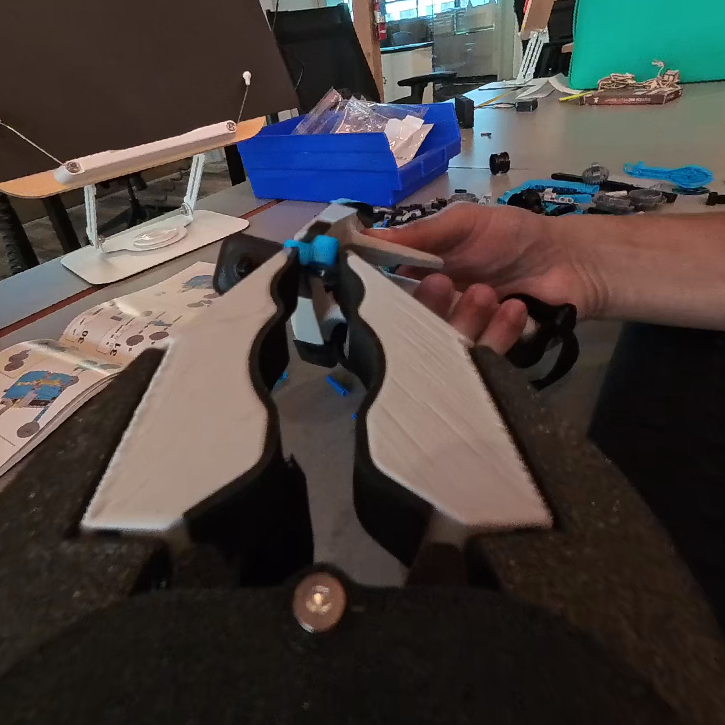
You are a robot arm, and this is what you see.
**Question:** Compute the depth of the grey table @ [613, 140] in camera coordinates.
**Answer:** approximately 771 mm

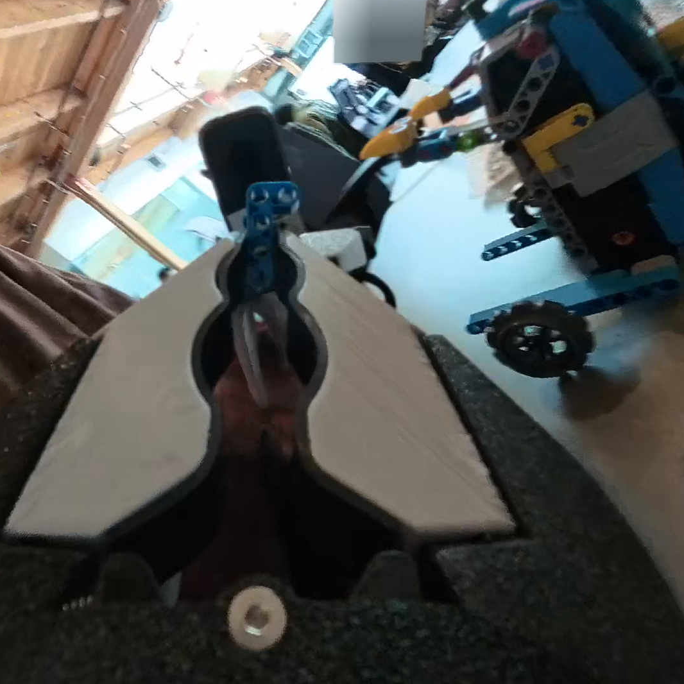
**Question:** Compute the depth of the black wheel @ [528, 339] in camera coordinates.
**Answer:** approximately 235 mm

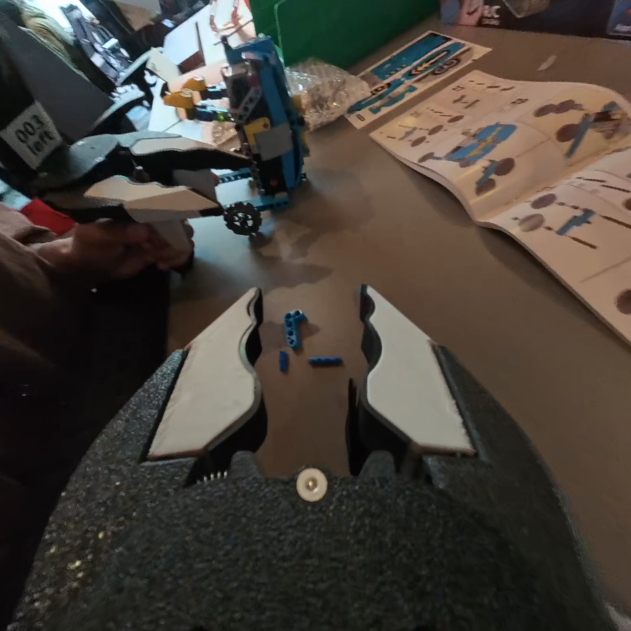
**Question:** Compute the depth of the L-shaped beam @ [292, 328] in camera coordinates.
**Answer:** approximately 213 mm

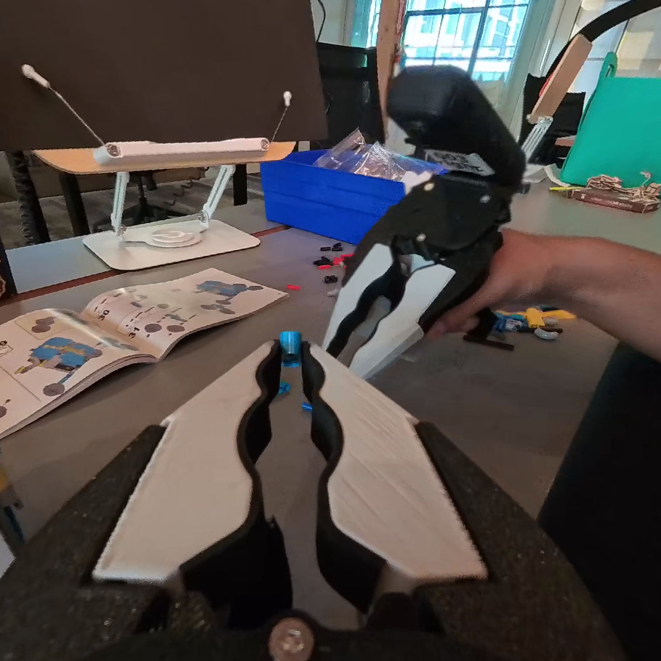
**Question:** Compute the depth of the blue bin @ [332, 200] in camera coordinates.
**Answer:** approximately 653 mm

